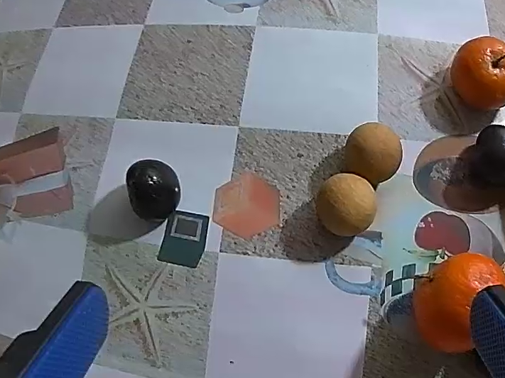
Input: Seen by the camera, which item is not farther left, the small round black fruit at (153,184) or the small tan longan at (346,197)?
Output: The small tan longan.
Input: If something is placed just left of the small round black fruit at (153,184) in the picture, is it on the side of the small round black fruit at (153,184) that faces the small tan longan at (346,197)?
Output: No.
